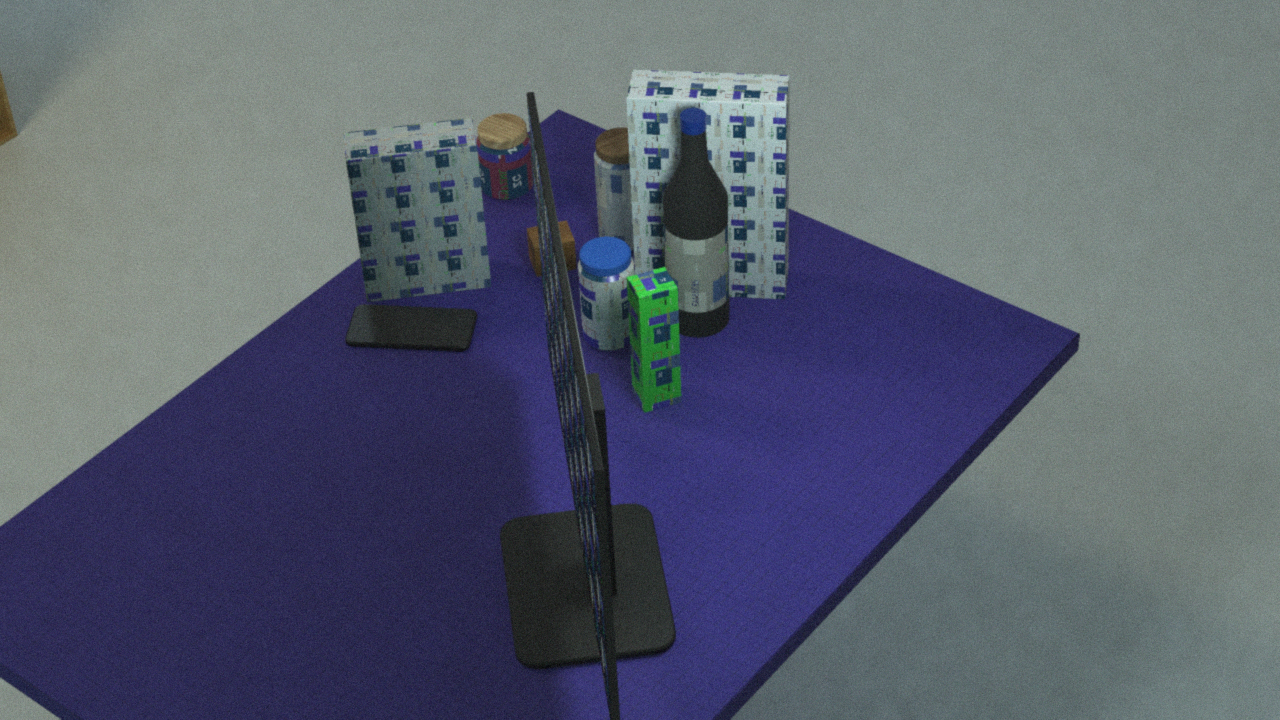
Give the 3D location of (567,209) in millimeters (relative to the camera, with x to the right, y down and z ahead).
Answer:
(-94, -195, 2967)

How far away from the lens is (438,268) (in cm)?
282.2

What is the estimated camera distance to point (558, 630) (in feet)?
7.896

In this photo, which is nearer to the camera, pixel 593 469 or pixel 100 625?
pixel 593 469

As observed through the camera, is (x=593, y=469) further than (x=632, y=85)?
No

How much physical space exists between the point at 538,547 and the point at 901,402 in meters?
0.475

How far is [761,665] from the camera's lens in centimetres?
237.3

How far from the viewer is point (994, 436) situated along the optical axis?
265.2 centimetres

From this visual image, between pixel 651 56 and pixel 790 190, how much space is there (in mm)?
496

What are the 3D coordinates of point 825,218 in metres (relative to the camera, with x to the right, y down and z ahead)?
(0.321, -0.245, 3.956)

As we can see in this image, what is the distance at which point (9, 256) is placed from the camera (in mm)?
3961

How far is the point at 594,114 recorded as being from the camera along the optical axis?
4.215m

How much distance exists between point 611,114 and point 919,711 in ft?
4.904

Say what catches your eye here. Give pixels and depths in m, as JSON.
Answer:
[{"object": "jar", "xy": [504, 156], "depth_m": 2.933}]

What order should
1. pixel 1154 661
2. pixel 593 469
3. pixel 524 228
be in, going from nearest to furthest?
pixel 593 469 → pixel 524 228 → pixel 1154 661

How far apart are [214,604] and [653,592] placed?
0.474m

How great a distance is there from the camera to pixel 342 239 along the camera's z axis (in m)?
3.963

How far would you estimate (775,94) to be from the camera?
263.7 cm
